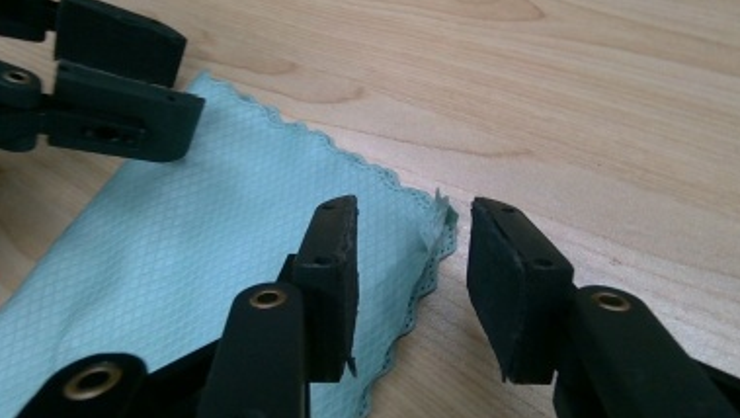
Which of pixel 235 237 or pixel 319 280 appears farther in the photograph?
pixel 235 237

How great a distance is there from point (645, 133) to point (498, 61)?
0.056m

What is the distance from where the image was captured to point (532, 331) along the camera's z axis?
0.233 ft

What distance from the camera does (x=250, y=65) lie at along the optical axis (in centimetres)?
17.9

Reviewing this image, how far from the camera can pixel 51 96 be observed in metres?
0.116

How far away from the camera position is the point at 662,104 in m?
0.138

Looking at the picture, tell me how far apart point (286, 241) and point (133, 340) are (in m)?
0.057

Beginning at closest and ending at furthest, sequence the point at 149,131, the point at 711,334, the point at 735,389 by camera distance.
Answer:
the point at 735,389
the point at 711,334
the point at 149,131

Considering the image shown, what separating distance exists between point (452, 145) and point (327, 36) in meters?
0.077

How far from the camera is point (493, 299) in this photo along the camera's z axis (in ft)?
0.269

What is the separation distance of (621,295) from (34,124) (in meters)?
0.139

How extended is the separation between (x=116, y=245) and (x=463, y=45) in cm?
14.7

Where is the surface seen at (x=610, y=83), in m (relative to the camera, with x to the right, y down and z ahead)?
(0.083, -0.044, 0.145)

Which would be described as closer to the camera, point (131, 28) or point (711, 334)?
point (711, 334)

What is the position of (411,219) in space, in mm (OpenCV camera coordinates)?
(13, 3, 135)

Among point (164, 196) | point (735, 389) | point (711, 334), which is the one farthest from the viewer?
point (164, 196)

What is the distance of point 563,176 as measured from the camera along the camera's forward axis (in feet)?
0.435

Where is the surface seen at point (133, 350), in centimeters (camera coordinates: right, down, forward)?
(-7.3, 4.4, 13.2)

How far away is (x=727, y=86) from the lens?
5.40 inches

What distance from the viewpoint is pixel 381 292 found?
0.125 meters

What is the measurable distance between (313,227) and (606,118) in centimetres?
11.1

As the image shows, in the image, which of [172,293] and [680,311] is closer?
[680,311]

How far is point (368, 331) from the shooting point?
12.0 cm
